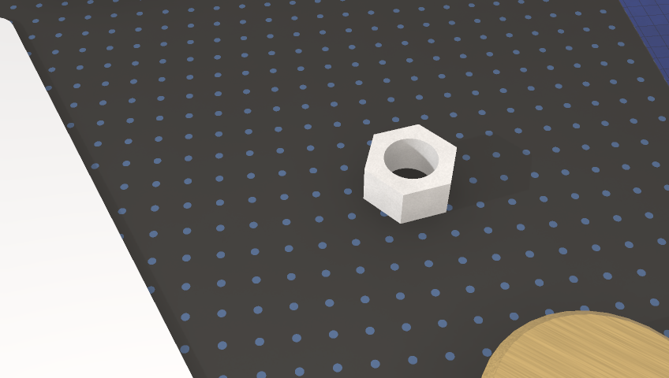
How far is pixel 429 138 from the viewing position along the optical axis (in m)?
0.353

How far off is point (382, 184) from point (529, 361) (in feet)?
0.350

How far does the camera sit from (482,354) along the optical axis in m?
0.304

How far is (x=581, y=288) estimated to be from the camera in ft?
1.063

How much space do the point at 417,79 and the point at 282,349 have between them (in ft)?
0.567

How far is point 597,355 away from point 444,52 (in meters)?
0.210

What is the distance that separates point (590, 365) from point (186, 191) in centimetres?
19.4

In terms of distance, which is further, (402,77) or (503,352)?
(402,77)

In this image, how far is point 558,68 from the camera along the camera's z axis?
16.33 inches

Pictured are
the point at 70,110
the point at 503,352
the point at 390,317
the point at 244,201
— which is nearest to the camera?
the point at 503,352

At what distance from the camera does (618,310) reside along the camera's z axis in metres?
0.317

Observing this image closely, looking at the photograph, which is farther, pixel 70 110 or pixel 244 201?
pixel 70 110

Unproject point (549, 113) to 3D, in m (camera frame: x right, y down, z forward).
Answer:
(0.110, -0.038, 0.392)

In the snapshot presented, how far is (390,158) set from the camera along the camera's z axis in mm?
359

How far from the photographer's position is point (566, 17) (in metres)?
0.444

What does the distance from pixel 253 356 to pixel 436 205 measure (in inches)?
4.16

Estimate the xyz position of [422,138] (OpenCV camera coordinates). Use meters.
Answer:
(0.040, -0.023, 0.353)

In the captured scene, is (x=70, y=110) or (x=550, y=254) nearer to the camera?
(x=550, y=254)

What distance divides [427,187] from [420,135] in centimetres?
3.2

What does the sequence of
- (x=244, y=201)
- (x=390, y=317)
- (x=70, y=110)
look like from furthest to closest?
(x=70, y=110) > (x=244, y=201) > (x=390, y=317)

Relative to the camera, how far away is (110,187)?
36.2 centimetres

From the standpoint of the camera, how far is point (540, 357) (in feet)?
0.868

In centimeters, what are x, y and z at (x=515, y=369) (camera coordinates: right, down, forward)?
(6.2, 6.2, 26.2)
